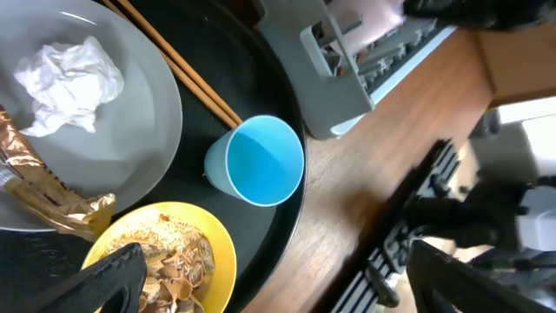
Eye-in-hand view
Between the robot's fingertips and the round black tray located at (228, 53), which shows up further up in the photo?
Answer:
The round black tray located at (228, 53)
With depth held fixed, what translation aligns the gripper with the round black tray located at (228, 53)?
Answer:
Left 58 millimeters; up 36 millimeters
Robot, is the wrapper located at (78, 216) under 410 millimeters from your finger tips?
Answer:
Yes
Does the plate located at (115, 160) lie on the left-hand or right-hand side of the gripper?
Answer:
Left
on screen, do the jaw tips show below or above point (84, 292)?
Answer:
Above
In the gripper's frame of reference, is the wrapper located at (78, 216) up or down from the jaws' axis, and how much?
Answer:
Down 58 millimeters
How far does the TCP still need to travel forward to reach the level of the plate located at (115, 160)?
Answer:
156 millimeters
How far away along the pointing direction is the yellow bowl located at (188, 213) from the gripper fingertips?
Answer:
136 millimeters
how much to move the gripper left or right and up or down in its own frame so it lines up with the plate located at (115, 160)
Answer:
Left 148 millimeters; down 42 millimeters
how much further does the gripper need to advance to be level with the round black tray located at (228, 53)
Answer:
275 millimeters
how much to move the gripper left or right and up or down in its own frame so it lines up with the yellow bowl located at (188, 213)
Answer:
Left 82 millimeters; down 86 millimeters
